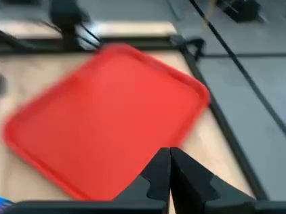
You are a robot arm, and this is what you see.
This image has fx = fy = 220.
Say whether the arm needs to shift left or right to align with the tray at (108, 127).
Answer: Left
